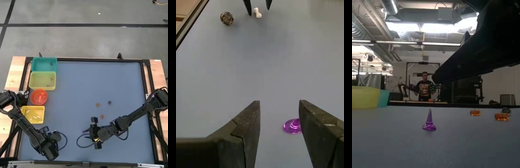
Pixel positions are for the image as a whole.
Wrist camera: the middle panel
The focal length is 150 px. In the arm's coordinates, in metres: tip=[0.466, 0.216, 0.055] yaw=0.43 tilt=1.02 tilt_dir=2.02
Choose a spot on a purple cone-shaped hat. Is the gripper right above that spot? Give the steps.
Purple cone-shaped hat: pixel (292, 126)
Going straight down, the gripper lands at: (277, 132)
Offset right in the picture ≈ 0.016 m
Offset up in the picture ≈ 0.006 m
Picture right, in the arm's axes = (cos(yaw), sin(yaw)) = (cos(0.43), sin(0.43)) = (0.909, 0.417)
Picture up, in the arm's axes = (-sin(yaw), cos(yaw)) = (-0.417, 0.909)
Move = offset right × picture right + offset up × picture up = 0.016 × (0.909, 0.417) + 0.006 × (-0.417, 0.909) = (0.012, 0.012) m
New position = tip + move = (0.466, 0.216) + (0.012, 0.012) = (0.478, 0.228) m
Distance to move = √(0.012² + 0.012²) = 0.017 m
Lined up (within 0.02 m)? 0.017 < 0.02, so yes
